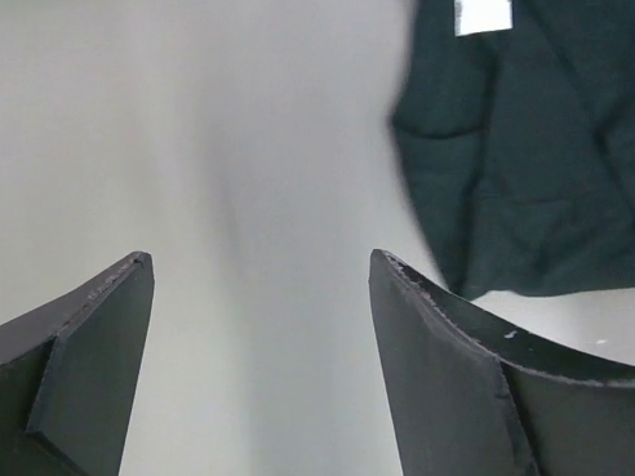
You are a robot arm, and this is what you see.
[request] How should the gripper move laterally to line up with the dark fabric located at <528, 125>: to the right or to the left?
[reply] right
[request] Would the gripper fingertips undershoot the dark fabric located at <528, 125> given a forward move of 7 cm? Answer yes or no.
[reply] yes
